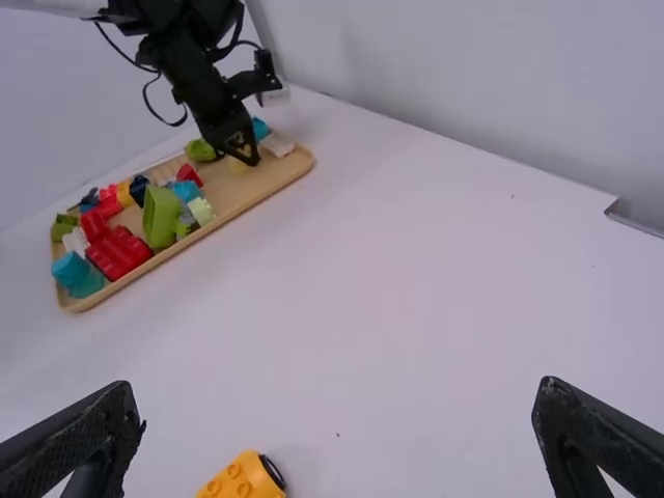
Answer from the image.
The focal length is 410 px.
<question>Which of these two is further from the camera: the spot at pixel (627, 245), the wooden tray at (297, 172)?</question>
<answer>The wooden tray at (297, 172).</answer>
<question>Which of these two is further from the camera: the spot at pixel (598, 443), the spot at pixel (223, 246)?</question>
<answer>The spot at pixel (223, 246).</answer>
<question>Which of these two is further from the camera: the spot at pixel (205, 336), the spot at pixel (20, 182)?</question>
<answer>The spot at pixel (20, 182).</answer>
